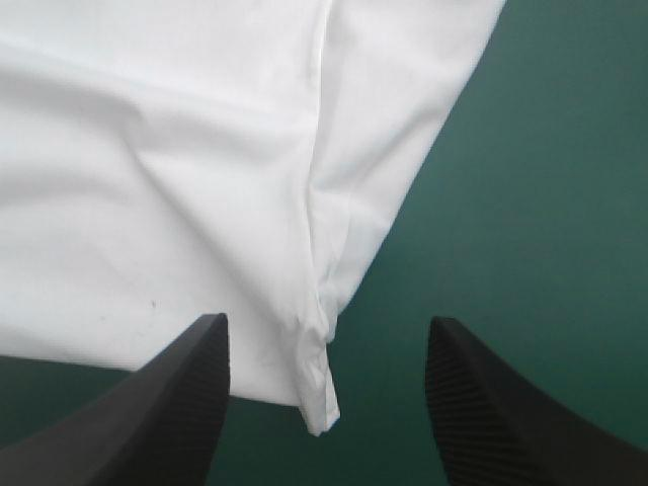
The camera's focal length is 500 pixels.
Question: camera to the surface at (371, 465) distance pls
(in inches) Just the number.
Answer: 11.1

Question: How far is the surface at (203, 277) from the surface at (402, 318) in inches? Just the number.
Answer: 4.3

Question: In the actual world, the surface at (341, 152) is how far from the surface at (371, 465) in inches? Just the number.
Answer: 6.9

